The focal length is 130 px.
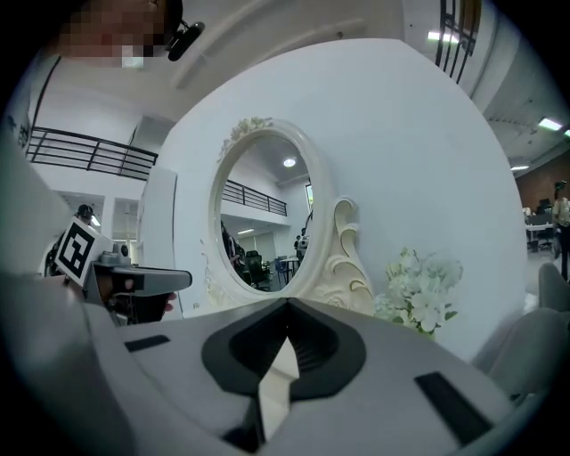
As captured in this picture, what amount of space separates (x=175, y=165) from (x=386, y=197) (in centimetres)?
169.5

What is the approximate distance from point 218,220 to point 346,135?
0.572 m

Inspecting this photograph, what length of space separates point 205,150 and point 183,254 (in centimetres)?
67.3

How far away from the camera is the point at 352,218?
0.278 metres

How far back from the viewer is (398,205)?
245 millimetres

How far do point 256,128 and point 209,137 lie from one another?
0.495 meters

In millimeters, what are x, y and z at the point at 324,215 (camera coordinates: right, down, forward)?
(85, -32, 295)

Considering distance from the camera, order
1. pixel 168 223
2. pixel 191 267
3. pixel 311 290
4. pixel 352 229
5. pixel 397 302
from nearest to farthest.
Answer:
pixel 397 302
pixel 352 229
pixel 311 290
pixel 191 267
pixel 168 223

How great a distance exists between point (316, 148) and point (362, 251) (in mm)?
280

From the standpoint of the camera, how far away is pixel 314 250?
11.91 inches

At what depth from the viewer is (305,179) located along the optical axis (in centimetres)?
36.2

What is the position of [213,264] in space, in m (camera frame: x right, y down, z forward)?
(-0.308, 0.149, 0.513)

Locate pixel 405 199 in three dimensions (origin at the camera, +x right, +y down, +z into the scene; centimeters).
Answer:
(26.3, -6.6, 23.8)

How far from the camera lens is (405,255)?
8.98 inches

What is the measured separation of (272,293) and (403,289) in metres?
0.318

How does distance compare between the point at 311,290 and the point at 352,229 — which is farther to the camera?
the point at 311,290

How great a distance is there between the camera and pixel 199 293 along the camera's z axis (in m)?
0.602

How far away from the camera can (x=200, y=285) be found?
1.954ft

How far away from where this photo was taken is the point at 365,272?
25.4 centimetres

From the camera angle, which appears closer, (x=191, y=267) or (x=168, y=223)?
(x=191, y=267)

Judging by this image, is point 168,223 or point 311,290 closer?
point 311,290

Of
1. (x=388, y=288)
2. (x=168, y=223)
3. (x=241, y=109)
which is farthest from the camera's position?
(x=168, y=223)

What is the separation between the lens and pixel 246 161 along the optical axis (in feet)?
1.675
